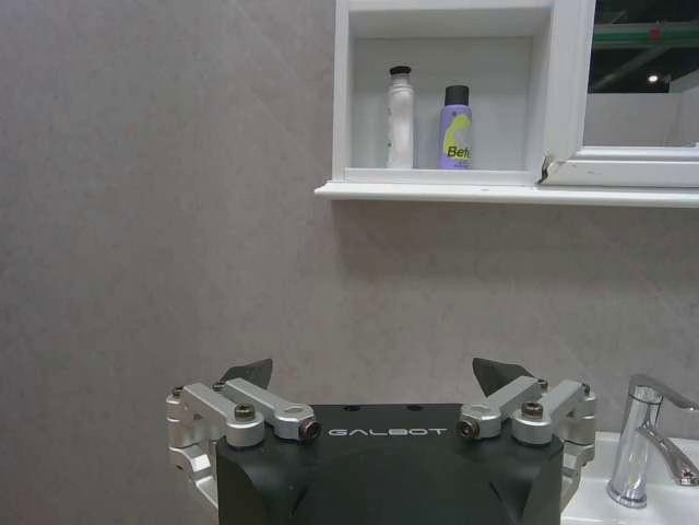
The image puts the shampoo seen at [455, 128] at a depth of 0.602 m.
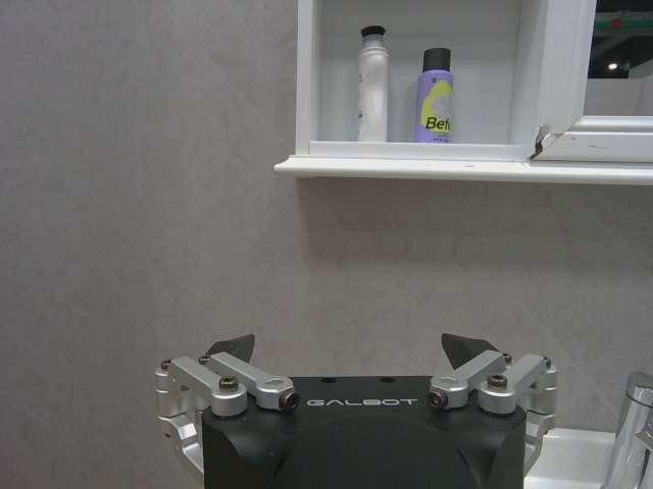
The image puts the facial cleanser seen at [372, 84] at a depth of 0.509 m.
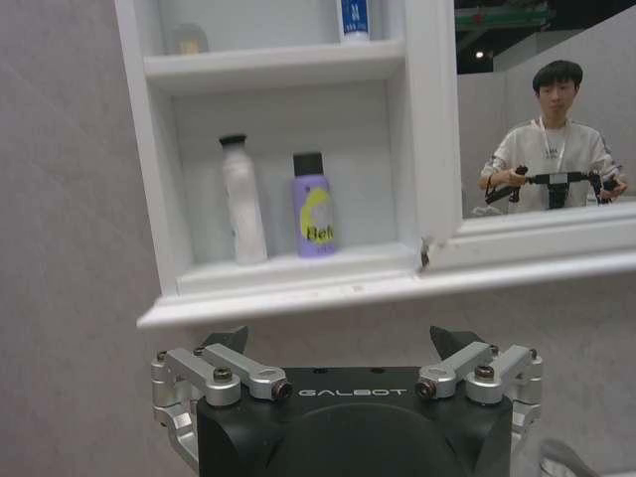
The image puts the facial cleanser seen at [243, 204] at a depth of 0.444 m.
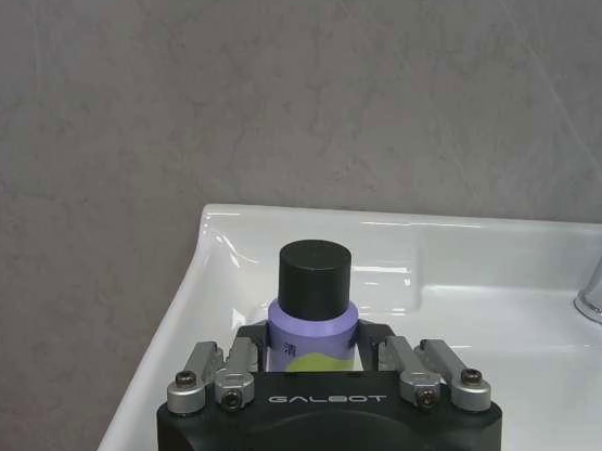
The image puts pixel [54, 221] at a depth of 0.441 m.
